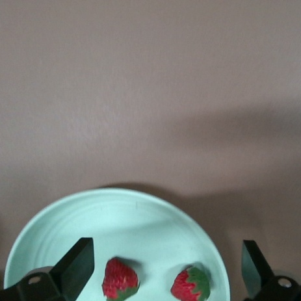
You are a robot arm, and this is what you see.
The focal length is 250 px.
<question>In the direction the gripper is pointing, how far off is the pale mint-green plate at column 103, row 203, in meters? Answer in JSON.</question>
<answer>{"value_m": 0.061}</answer>
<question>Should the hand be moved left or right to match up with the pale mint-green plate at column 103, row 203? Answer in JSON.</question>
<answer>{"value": "left"}</answer>
